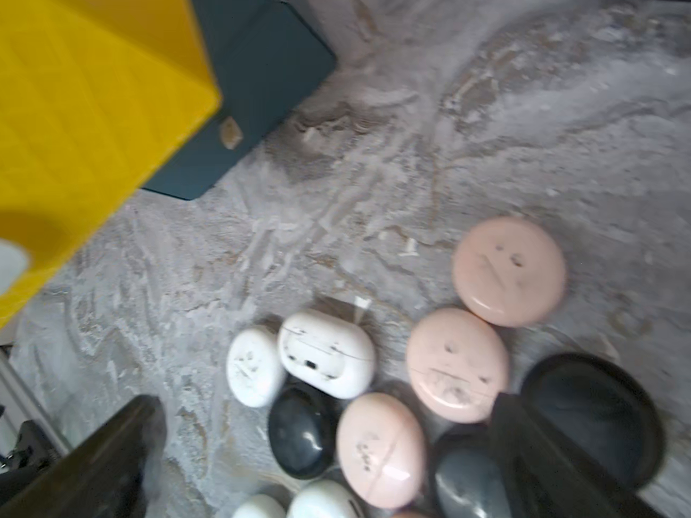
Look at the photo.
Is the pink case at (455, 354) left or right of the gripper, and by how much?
6.1 cm to the right.
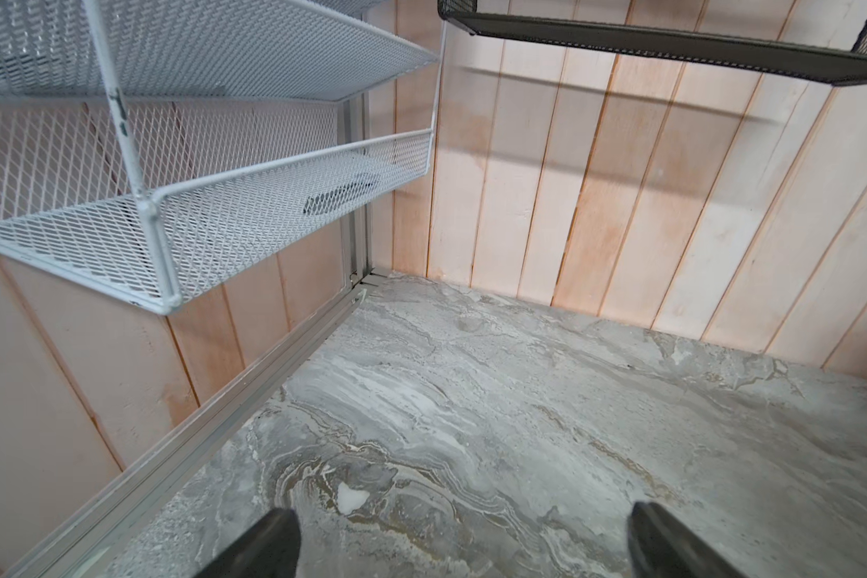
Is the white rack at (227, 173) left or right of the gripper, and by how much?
9.9 cm to the left.
